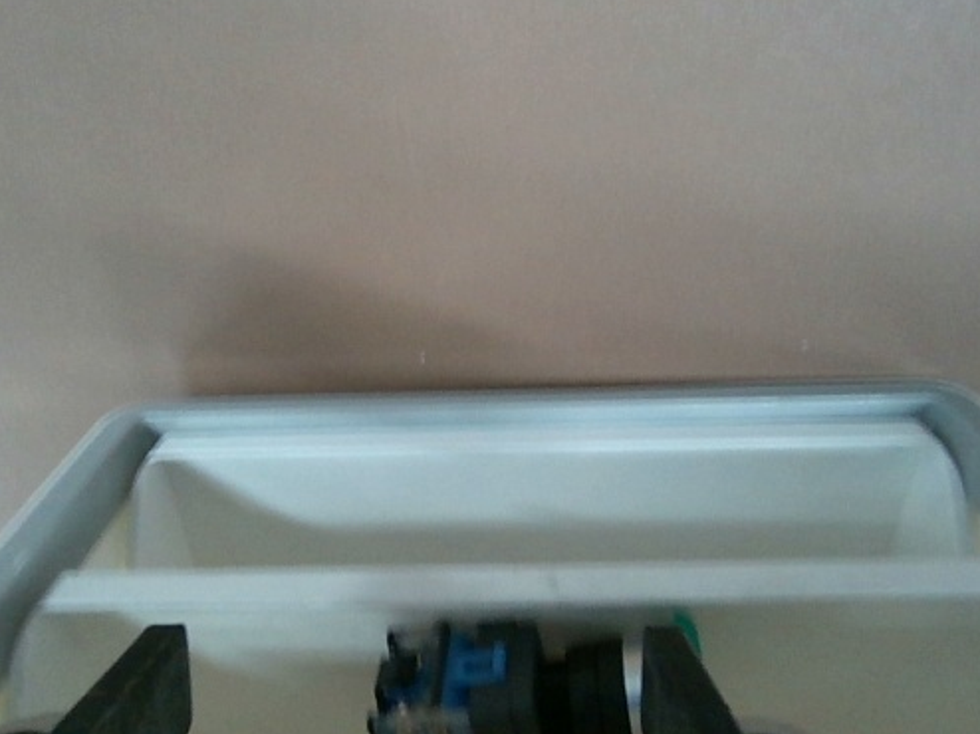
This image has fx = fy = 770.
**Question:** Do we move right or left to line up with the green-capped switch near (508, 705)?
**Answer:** Pretty sure it's right.

